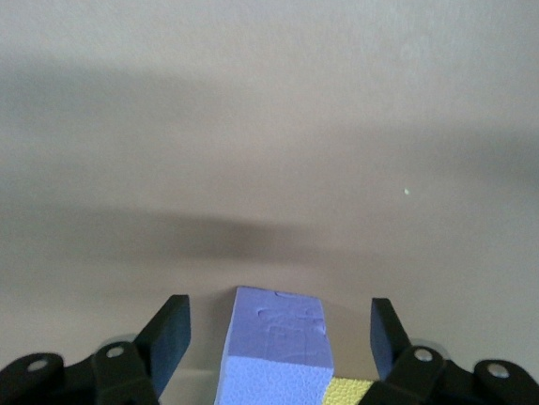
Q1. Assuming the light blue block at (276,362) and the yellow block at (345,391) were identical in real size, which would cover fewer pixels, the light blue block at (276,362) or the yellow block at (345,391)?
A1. the yellow block

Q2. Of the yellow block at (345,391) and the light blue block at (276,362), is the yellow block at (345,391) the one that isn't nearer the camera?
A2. yes

